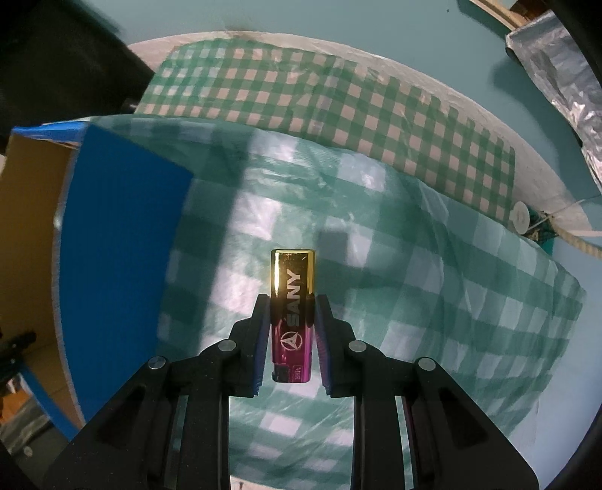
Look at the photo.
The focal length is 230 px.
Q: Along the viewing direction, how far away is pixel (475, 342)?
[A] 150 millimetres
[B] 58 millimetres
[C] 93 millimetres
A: [A] 150 millimetres
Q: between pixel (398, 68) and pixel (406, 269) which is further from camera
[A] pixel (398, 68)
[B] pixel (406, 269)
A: [A] pixel (398, 68)
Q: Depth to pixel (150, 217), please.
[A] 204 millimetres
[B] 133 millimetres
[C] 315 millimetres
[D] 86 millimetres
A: [B] 133 millimetres
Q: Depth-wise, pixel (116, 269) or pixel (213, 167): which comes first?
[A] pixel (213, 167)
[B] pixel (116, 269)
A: [B] pixel (116, 269)
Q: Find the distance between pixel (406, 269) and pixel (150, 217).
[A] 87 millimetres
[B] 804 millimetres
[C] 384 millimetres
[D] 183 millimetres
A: [D] 183 millimetres
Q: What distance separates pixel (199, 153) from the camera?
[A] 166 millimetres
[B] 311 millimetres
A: [A] 166 millimetres
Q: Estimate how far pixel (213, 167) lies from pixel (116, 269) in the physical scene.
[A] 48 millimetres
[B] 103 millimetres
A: [B] 103 millimetres
